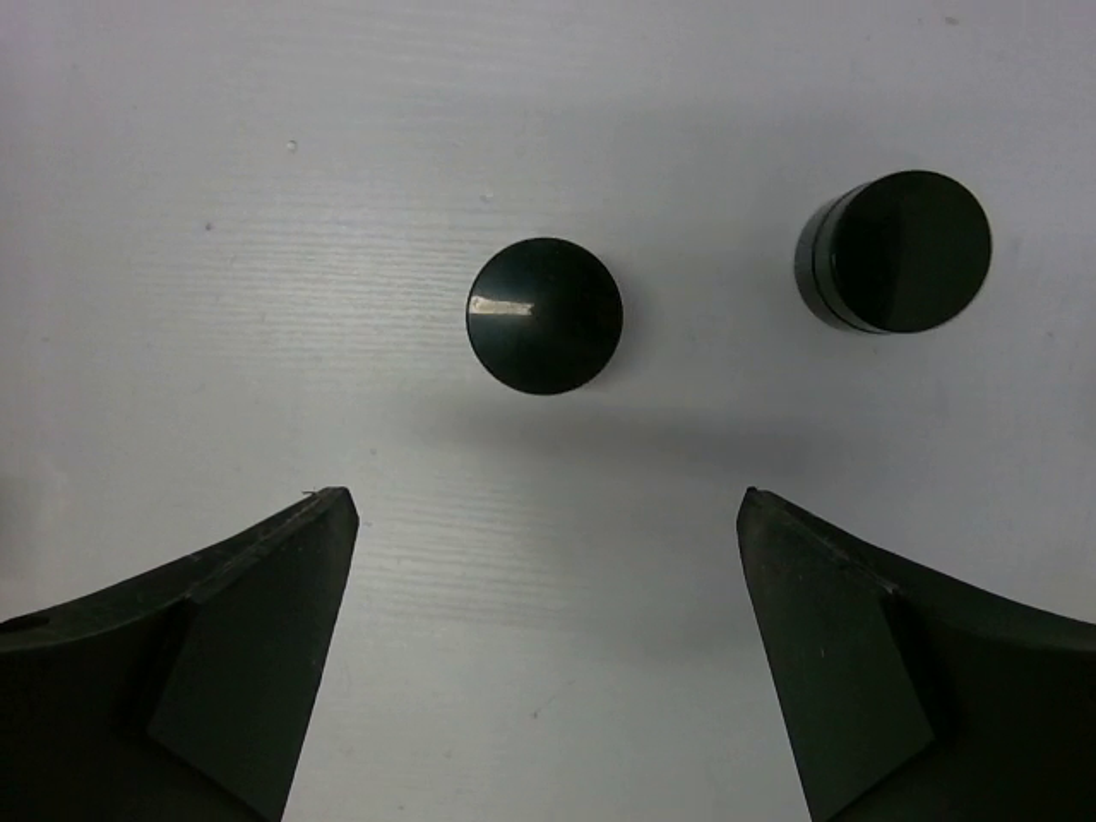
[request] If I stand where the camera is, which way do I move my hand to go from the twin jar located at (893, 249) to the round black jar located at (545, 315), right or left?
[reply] Left.
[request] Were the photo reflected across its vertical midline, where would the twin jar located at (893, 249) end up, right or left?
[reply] Left.
